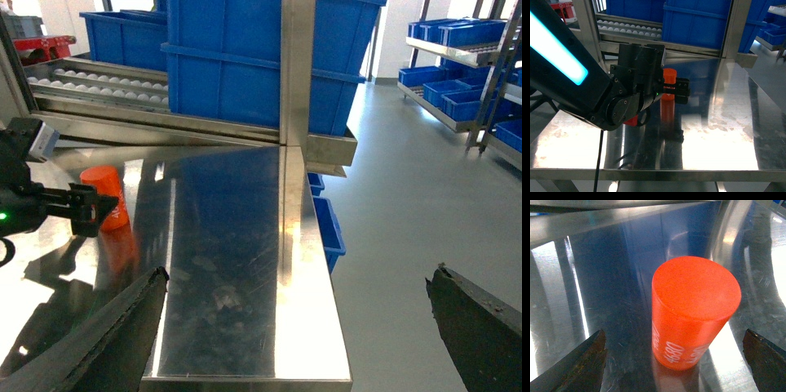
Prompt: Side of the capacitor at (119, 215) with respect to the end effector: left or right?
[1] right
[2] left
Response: 2

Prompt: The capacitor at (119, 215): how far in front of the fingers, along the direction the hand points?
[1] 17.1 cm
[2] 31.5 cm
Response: 2

